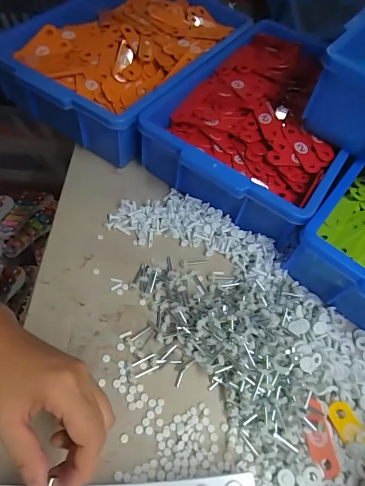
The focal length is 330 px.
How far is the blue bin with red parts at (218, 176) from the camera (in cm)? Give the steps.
Endpoints: (142, 111), (316, 212)
Physical span ≈ 29.7 cm
Apparent span = √((316 − 142)² + (212 − 111)²) = 201 px
Distance from the camera = focal length × physical span / apparent span = 330 × 29.7 / 201 = 48.8 cm
